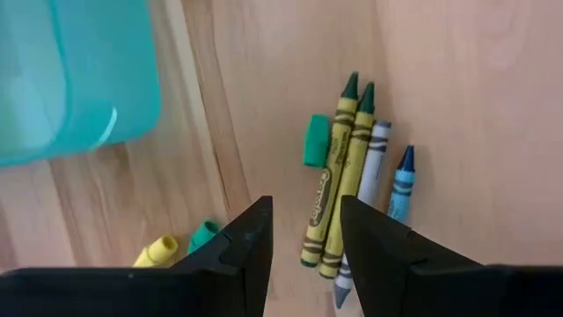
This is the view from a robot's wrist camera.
From the wrist cam's viewpoint, getting the tool on the short teal stub means going up.
Ignoring sideways offset, the short teal stub is ahead of the fingertips along the approach axis by 0.03 meters.
